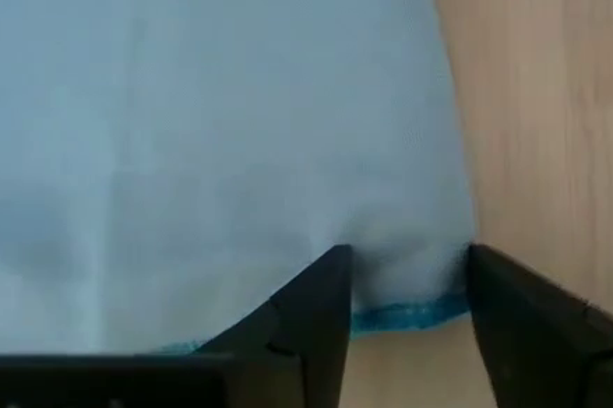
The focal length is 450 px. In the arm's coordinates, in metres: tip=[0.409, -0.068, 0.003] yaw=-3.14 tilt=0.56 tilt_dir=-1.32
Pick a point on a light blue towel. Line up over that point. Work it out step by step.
Light blue towel: pixel (185, 115)
Spot straight below the gripper: (404, 264)
Error right in the image: about -0.060 m
Error up in the image: about 0.041 m
Image right, in the arm's axes = (cos(yaw), sin(yaw)) = (cos(-3.14), sin(-3.14)) = (-1.000, -0.002)
Image up, in the arm's axes = (-sin(yaw), cos(yaw)) = (0.002, -1.000)
Move = error right * image right + error up * image up = -0.060 * (-1.000, -0.002) + 0.041 * (0.002, -1.000) = (0.060, -0.041) m
Goal = tip + move = (0.409, -0.068) + (0.060, -0.041) = (0.469, -0.109) m
Distance to move = sqrt(0.060^2 + (-0.041)^2) = 0.073 m
Lined up already (within 0.02 m)? 0.073 >= 0.02, so no
